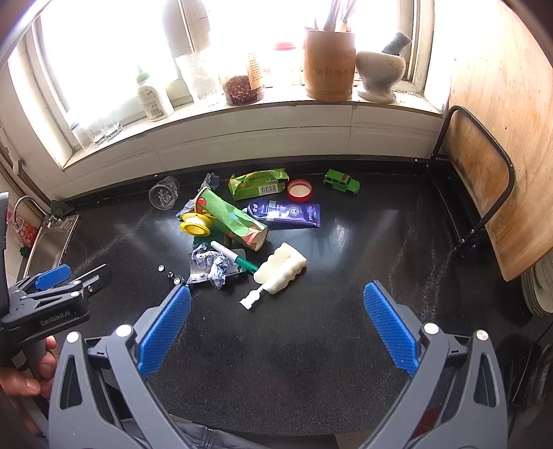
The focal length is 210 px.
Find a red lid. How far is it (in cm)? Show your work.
Pixel: (299, 190)
Opposite edges: (286, 190), (312, 190)
Span in pixels = 312 − 286 = 26 px
Physical span ≈ 5.2 cm
Depth = focal length × physical span / span in pixels = 210 × 5.2 / 26 = 42.0 cm
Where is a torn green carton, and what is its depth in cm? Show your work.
Pixel: (258, 184)
Opposite edges: (229, 189), (289, 178)
Span in pixels = √((289 − 229)² + (189 − 178)²) = 61 px
Physical span ≈ 12.4 cm
Depth = focal length × physical span / span in pixels = 210 × 12.4 / 61 = 42.7 cm
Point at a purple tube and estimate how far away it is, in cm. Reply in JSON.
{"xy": [287, 212], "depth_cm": 40.0}
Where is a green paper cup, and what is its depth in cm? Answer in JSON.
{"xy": [235, 217], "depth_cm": 34.4}
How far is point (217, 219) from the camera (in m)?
0.34
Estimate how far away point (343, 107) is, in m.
0.34
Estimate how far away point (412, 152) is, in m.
0.41
